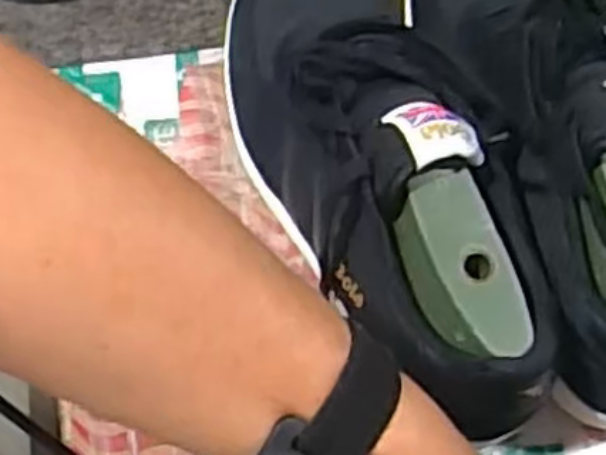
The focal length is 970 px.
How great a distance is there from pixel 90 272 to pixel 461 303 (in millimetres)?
193

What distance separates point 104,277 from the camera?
10.22 inches

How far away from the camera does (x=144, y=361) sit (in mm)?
273

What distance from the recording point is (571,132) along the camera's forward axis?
42.8cm

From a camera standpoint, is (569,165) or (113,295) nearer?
(113,295)

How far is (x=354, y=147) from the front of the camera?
0.436 metres

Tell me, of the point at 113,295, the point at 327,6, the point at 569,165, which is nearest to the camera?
the point at 113,295

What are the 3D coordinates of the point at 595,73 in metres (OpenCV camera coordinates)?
(0.128, -0.067, 0.446)

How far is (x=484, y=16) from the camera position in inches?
19.86

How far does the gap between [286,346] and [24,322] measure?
75 mm

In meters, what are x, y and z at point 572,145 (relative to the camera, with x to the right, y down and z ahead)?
(0.114, -0.034, 0.429)

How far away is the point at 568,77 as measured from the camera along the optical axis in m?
0.446

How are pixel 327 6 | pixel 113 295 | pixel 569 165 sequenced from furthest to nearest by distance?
pixel 327 6, pixel 569 165, pixel 113 295

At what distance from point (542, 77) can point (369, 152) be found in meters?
0.086

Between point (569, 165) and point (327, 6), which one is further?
point (327, 6)

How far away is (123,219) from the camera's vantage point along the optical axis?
26.1cm

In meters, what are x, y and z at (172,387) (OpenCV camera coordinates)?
(-0.038, 0.047, 0.278)

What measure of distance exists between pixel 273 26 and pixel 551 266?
19.4cm

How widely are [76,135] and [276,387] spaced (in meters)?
0.091

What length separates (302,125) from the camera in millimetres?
455

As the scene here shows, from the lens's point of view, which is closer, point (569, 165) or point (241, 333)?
point (241, 333)

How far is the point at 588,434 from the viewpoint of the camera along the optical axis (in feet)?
1.590

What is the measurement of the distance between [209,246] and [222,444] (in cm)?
6.3
